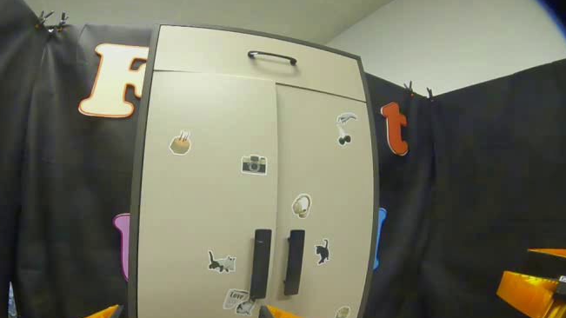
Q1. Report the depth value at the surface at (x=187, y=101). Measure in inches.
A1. 18.7

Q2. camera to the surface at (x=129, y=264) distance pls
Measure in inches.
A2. 14.7

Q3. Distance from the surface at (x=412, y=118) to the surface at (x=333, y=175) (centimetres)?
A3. 72.8

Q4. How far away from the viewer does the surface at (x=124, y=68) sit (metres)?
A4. 0.732

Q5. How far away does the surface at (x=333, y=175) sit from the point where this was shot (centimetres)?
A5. 56.9

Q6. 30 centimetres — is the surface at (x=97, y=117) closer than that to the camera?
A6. Nope

